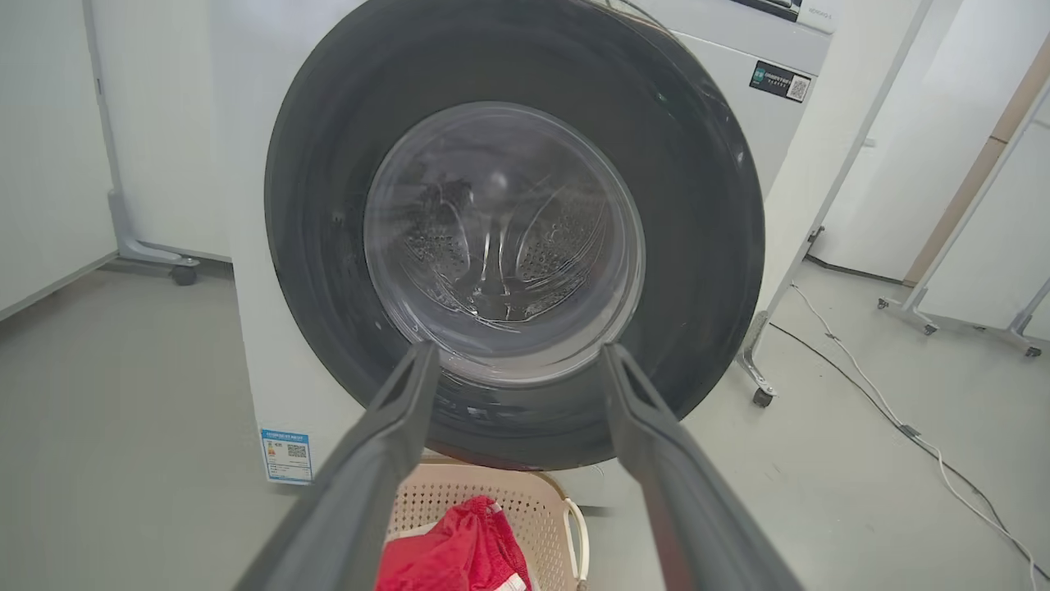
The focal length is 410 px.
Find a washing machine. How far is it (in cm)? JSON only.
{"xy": [501, 158], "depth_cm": 41.9}
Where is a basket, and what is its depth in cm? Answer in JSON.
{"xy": [443, 483], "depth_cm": 56.5}
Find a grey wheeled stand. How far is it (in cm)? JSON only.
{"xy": [767, 395], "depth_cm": 110.6}
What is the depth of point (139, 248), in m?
0.994
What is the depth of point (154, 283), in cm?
103.1
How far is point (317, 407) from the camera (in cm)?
53.7
